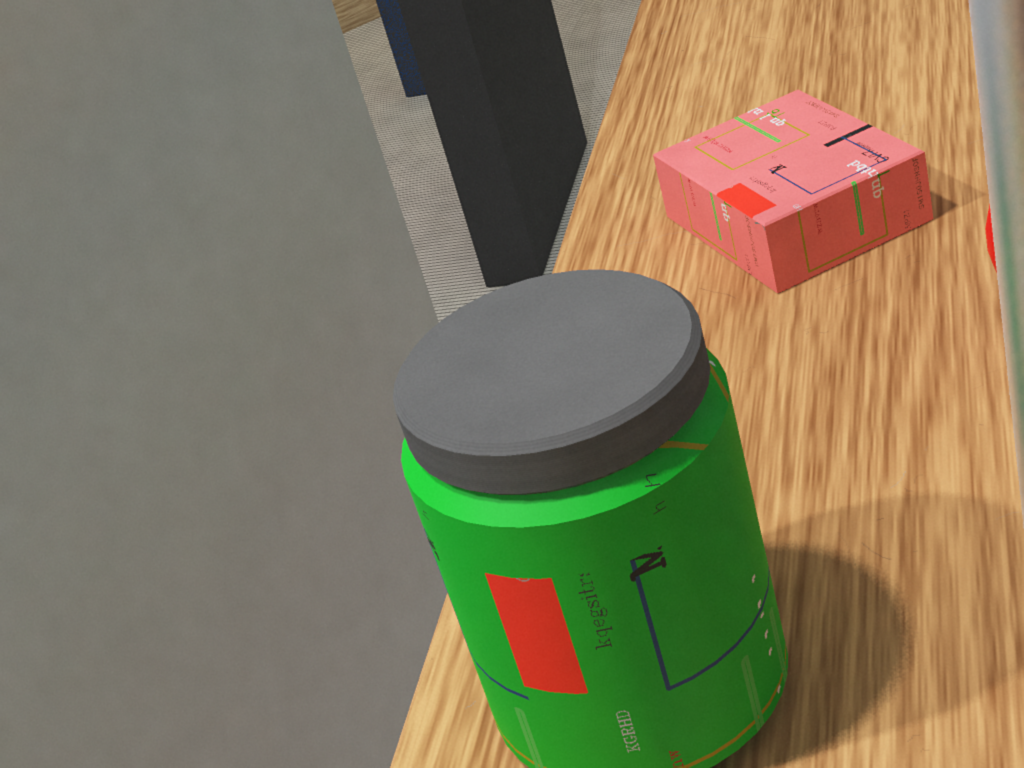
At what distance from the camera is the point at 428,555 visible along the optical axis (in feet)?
4.289

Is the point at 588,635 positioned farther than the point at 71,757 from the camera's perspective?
No

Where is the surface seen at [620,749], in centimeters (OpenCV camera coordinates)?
(2.7, 9.1, 39.7)

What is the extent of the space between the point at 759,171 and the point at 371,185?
693 millimetres

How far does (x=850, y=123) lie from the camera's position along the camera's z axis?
2.041ft

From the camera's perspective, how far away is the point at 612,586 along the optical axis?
36.8 cm

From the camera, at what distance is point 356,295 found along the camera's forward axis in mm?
1215

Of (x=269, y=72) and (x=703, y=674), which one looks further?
(x=269, y=72)

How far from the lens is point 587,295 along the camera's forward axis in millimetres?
396

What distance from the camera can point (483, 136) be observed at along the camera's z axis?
2.400m

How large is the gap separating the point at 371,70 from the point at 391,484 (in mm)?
2388

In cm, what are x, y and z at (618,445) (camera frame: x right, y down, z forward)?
(2.4, 1.4, 35.3)

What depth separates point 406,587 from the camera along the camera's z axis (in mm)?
1255

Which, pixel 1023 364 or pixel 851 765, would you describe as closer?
pixel 1023 364

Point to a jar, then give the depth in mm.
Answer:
[594,522], 358 mm

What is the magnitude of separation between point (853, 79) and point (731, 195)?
159 millimetres

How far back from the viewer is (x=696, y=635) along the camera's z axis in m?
0.384

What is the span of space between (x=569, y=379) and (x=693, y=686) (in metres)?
0.084
